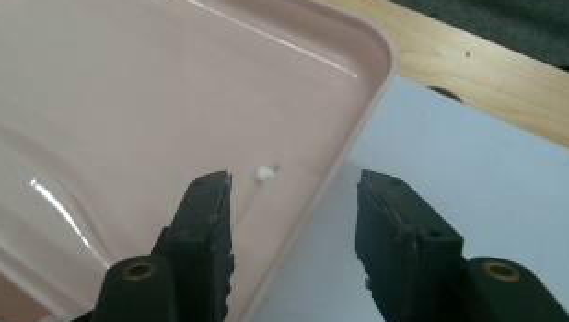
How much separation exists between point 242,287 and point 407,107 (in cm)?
19.6

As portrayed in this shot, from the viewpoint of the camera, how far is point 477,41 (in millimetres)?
328

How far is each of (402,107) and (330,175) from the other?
160 millimetres

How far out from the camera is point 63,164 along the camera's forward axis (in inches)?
6.03

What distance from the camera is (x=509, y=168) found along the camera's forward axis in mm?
261

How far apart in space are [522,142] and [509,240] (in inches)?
2.67

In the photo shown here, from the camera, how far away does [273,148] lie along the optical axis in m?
0.162

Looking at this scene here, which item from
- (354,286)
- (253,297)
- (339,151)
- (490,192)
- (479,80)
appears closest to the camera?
(253,297)

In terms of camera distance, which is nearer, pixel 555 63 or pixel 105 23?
pixel 105 23

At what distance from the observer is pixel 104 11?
0.643ft

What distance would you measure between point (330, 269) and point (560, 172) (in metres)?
0.160

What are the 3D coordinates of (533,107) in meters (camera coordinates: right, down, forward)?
(0.181, -0.039, 0.304)

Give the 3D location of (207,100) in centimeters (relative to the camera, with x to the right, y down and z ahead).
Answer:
(-3.4, -2.6, 17.4)

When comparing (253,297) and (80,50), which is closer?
(253,297)

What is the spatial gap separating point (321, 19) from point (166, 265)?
0.478 ft

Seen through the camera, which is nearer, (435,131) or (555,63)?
(435,131)

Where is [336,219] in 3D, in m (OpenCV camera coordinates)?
(0.031, 0.036, 0.244)

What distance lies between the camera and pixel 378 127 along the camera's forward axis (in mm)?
271

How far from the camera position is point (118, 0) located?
20.0 cm

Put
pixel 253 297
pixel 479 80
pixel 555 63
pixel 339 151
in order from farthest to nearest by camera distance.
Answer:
pixel 555 63
pixel 479 80
pixel 339 151
pixel 253 297

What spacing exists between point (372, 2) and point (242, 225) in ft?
0.885

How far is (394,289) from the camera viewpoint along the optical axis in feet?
0.257

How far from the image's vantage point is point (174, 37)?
0.191 m
